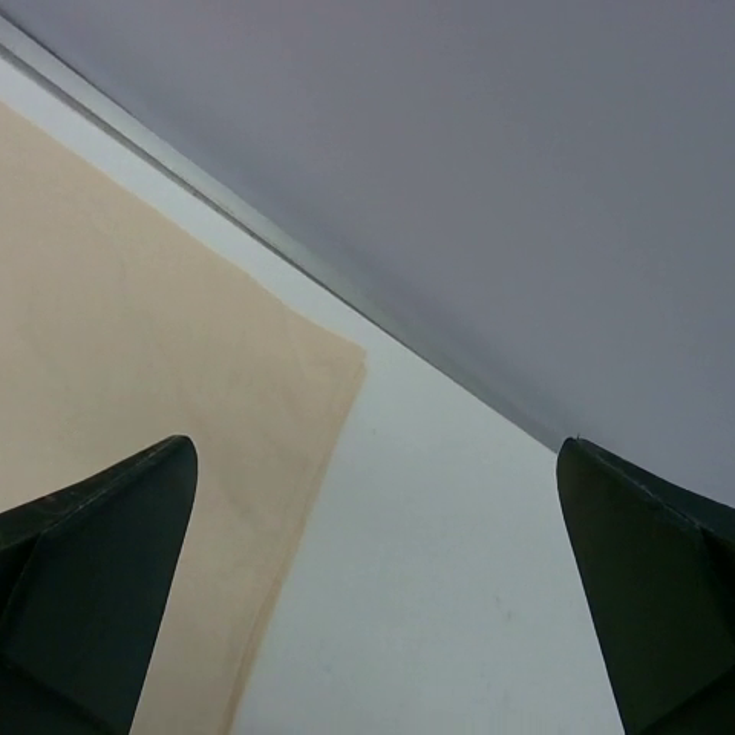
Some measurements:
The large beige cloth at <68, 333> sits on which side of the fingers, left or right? left
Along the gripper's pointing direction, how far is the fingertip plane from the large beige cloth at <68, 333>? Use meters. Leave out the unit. 0.187
